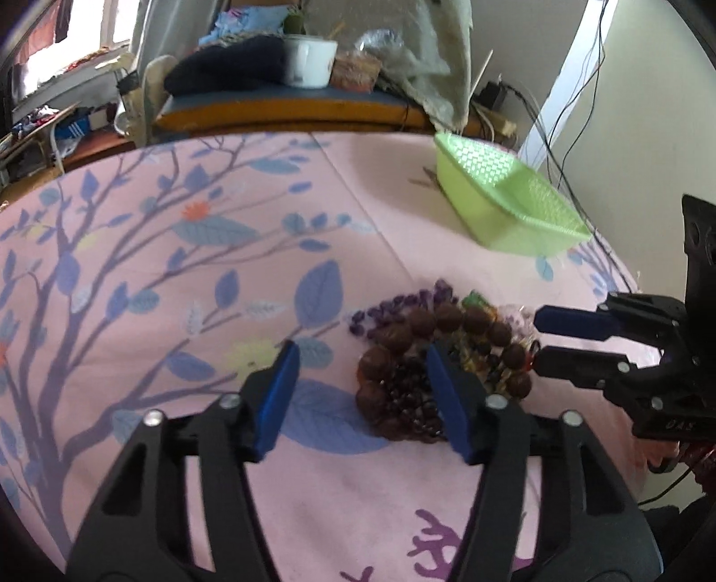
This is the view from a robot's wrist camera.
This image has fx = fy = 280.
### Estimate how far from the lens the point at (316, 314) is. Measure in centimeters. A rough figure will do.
approximately 16cm

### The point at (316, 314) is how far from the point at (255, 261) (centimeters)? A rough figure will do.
approximately 6cm

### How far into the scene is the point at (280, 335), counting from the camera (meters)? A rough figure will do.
approximately 0.14m

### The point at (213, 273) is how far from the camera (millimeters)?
approximately 156mm

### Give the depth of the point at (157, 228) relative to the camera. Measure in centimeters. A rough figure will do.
approximately 17cm

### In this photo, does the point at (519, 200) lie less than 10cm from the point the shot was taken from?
no

